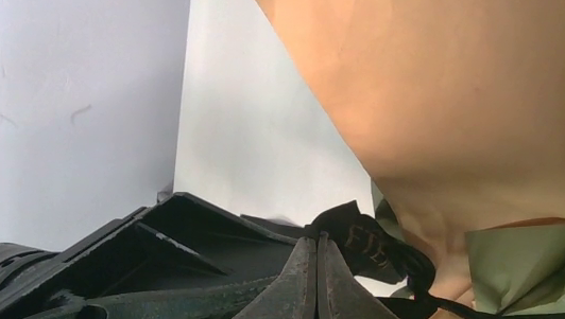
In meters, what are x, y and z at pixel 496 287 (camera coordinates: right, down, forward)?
(0.078, 0.047, 0.157)

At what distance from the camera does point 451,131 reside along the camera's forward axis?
12.7cm

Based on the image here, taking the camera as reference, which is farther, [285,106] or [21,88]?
[21,88]

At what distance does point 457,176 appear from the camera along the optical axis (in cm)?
14.0

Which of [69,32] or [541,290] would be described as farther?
[69,32]

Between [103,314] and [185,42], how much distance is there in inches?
22.80

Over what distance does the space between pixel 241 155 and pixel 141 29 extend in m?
0.283

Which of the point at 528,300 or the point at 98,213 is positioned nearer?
the point at 528,300

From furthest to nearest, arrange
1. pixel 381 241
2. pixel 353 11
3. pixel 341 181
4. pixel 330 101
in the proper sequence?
pixel 341 181, pixel 381 241, pixel 330 101, pixel 353 11

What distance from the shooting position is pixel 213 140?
1.776 ft

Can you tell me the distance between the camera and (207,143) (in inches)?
22.02

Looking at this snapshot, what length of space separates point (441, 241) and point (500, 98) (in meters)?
0.068

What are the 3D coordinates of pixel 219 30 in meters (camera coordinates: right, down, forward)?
(-0.068, -0.143, 0.527)

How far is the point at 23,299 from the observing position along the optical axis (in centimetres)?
15.2

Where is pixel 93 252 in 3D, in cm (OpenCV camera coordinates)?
(-6.8, 3.4, 16.9)

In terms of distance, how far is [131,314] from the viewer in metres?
0.144

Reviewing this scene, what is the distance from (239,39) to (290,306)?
0.421 m

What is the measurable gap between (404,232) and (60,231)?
2.104 ft

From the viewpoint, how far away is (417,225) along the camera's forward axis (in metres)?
0.164

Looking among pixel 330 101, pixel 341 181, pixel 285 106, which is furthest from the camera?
pixel 285 106

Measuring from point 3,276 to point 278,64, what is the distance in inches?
10.87

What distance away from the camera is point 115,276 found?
0.565ft

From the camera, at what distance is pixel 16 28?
0.585 m
